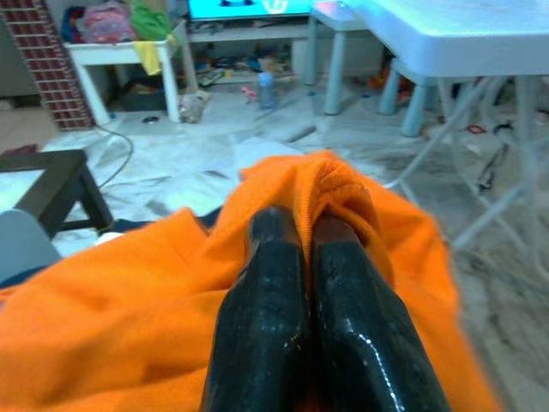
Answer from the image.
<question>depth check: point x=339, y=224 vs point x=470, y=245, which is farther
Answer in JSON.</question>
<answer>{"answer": "point x=470, y=245"}</answer>
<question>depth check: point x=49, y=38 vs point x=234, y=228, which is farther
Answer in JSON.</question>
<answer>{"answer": "point x=49, y=38"}</answer>
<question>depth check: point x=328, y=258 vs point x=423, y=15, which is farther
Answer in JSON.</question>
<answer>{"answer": "point x=423, y=15"}</answer>
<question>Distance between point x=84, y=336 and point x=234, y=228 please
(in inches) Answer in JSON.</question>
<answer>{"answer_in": 1.9}</answer>
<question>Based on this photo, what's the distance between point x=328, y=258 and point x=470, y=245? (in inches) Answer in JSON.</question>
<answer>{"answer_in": 47.1}</answer>
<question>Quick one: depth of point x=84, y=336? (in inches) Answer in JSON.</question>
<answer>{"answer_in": 3.7}</answer>
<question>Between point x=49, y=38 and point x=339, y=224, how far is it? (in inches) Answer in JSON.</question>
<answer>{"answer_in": 74.8}</answer>
